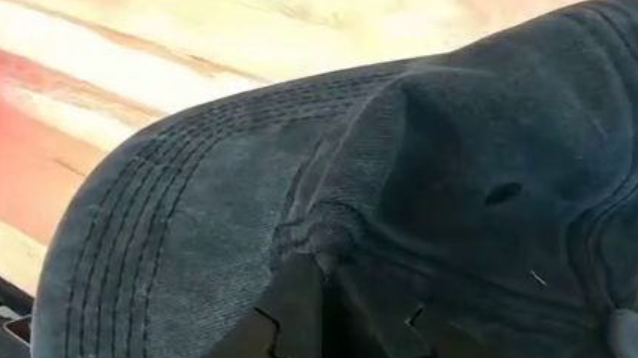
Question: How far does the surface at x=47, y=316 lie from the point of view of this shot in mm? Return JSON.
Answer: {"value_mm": 122}

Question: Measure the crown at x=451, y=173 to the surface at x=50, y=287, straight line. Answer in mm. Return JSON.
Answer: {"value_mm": 115}

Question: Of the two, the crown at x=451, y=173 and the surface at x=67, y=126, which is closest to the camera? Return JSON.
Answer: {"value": "crown at x=451, y=173"}

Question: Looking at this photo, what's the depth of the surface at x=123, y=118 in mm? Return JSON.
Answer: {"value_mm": 379}

